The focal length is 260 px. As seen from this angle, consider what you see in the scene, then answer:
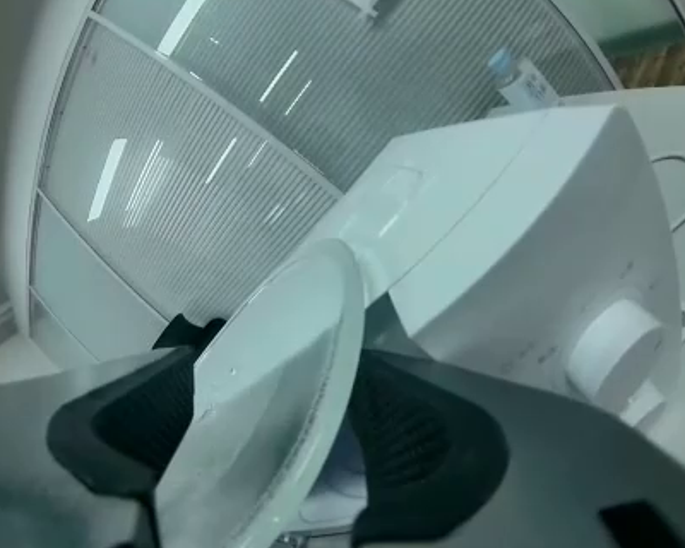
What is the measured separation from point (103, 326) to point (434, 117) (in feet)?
6.82

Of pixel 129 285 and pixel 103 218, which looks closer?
pixel 103 218

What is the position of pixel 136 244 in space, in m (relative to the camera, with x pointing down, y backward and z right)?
(-0.107, -0.949, -0.945)

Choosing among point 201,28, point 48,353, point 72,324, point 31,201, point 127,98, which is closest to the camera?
point 201,28

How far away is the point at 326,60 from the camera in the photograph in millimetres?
636

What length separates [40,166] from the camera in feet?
2.35

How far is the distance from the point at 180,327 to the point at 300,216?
0.74 meters

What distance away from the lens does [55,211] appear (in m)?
0.85

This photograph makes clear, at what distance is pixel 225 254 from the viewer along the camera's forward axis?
0.96 m

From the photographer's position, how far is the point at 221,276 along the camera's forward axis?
101.1 centimetres

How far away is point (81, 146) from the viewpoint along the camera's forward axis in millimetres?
706

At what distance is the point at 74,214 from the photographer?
87.6 centimetres

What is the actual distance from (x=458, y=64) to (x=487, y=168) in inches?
33.67

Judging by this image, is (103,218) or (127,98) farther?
(103,218)

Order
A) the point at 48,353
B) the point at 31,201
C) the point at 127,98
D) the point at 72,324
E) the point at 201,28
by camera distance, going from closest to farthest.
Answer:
the point at 201,28
the point at 127,98
the point at 31,201
the point at 72,324
the point at 48,353

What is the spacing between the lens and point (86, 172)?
769mm

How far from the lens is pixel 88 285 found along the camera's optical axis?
1.09m

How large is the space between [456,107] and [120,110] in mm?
1267

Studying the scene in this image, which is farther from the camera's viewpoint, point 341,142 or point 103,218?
point 103,218

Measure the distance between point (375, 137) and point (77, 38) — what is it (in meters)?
1.39

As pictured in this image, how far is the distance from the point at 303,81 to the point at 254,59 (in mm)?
188

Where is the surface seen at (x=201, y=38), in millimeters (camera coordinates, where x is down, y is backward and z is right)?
(-798, -561, -439)

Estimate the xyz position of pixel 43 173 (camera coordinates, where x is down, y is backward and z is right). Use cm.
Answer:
(-49.1, -75.2, -163.1)
